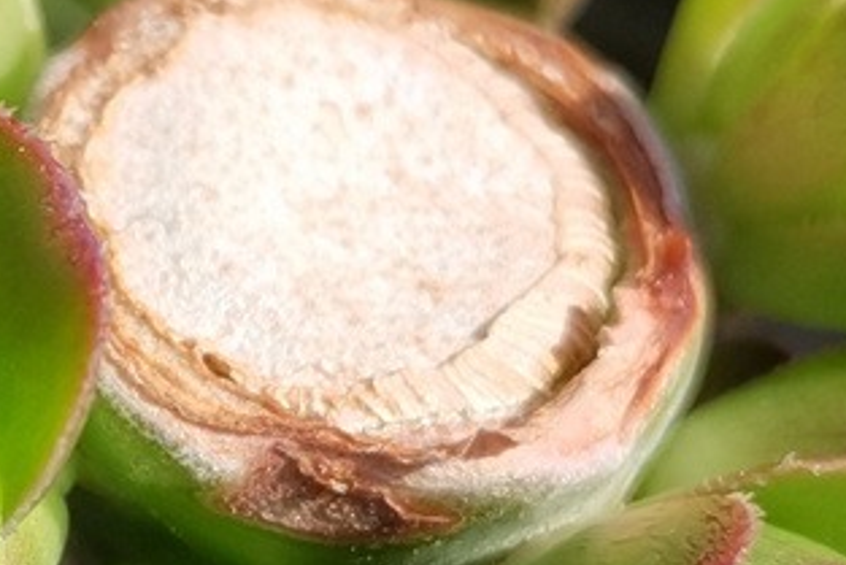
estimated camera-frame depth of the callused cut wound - 4 inches
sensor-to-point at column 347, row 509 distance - 4 inches
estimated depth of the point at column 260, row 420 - 4 inches
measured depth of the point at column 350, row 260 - 4 inches
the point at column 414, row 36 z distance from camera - 5 inches
